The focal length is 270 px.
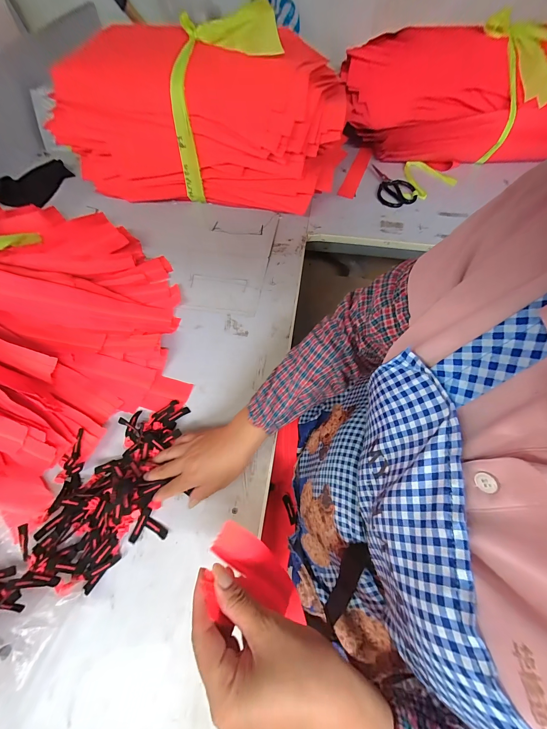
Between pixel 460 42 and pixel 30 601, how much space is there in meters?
1.456

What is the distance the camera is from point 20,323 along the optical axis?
48.4cm

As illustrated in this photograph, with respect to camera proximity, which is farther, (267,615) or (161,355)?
(161,355)

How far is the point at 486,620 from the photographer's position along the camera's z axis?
128mm

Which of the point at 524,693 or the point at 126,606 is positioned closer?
the point at 524,693

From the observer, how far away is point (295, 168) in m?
0.639

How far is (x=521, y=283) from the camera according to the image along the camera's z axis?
0.150m

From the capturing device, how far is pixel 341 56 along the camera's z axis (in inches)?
39.77

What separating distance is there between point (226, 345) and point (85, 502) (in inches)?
12.81

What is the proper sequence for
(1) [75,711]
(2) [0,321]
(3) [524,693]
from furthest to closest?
(2) [0,321]
(1) [75,711]
(3) [524,693]

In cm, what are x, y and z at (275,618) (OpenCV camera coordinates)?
(0.2, 19.1, 20.3)

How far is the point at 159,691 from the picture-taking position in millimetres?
323

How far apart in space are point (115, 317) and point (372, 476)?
1.693 ft

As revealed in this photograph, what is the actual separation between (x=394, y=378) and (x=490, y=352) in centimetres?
6.6

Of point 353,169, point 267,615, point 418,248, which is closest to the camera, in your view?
point 267,615

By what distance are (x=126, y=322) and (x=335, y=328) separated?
0.404 m

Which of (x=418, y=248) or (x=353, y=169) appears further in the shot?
(x=353, y=169)

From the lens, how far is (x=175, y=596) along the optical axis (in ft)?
1.182

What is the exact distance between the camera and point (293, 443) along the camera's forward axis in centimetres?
48.1

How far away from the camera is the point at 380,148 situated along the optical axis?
2.472 ft

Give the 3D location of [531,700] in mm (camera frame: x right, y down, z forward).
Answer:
(108, 140, 109)

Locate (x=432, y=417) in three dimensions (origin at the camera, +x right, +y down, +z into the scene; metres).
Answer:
(0.111, 0.037, 0.185)

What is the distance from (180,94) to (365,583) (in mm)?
928
